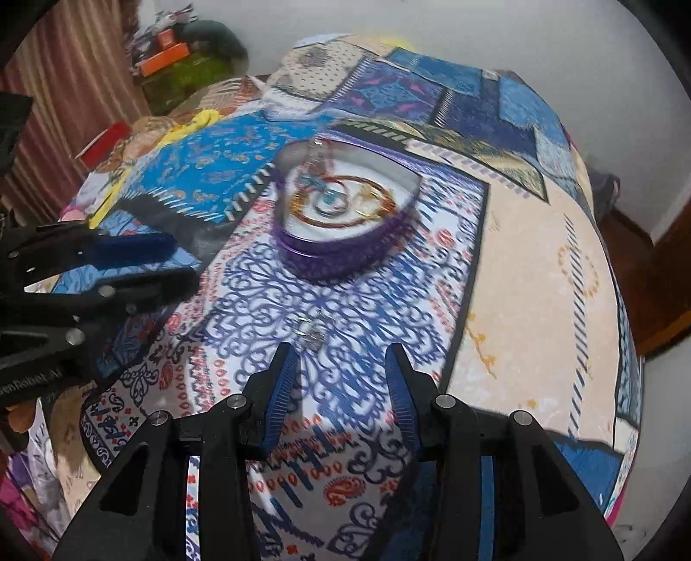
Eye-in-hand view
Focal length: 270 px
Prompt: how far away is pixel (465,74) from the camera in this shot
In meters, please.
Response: 0.474 m

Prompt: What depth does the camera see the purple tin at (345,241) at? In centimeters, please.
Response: 13.1 cm

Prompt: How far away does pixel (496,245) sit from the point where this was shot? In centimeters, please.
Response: 17.0 cm

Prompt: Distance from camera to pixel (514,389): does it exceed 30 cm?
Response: No

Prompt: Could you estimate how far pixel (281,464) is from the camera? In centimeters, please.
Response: 9.6 cm

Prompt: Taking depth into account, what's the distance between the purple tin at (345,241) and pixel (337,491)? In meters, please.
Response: 0.117 m

